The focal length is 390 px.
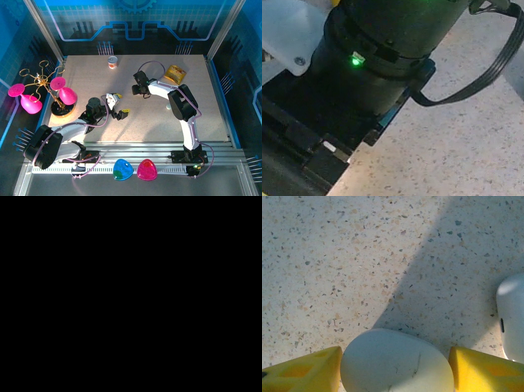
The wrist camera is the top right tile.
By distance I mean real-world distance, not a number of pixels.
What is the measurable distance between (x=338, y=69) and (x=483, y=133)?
182 mm

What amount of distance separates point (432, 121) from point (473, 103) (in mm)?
50

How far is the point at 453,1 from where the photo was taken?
0.173 m

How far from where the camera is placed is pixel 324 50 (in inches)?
8.55

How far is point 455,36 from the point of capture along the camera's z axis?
1.638 ft

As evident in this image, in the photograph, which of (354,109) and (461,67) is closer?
(354,109)

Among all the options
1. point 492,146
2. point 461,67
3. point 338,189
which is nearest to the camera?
point 338,189

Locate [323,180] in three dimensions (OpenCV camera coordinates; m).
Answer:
(-0.039, 0.047, 0.229)

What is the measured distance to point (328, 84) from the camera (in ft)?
0.731

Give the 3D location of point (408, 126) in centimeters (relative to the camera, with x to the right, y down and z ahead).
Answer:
(1.5, 2.7, 36.2)

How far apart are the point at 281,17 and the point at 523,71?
278 mm

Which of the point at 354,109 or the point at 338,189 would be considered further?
the point at 338,189

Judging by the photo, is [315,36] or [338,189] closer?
[315,36]

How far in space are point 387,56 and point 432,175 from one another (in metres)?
0.144

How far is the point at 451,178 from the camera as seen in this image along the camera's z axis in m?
0.308

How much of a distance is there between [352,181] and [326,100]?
0.349 ft

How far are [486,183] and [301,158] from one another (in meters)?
0.149

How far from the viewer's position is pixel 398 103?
0.837 feet

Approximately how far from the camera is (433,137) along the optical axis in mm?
348

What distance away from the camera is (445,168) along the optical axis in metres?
0.316

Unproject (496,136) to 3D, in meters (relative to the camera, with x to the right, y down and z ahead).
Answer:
(0.094, 0.035, 0.343)

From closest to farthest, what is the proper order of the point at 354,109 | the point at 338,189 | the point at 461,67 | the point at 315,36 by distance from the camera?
1. the point at 354,109
2. the point at 315,36
3. the point at 338,189
4. the point at 461,67

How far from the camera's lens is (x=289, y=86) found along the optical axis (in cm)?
22.6
